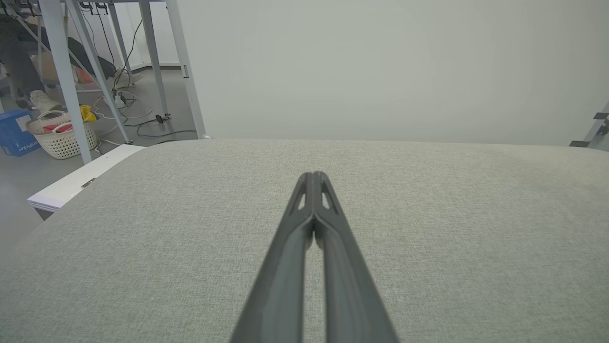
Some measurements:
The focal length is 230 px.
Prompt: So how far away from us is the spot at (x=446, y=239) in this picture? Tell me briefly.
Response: Maybe 9.9 inches.

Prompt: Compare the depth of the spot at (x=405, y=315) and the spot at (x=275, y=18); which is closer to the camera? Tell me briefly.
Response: The spot at (x=405, y=315) is closer to the camera.

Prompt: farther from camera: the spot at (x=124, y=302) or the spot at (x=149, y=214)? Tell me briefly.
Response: The spot at (x=149, y=214) is farther.

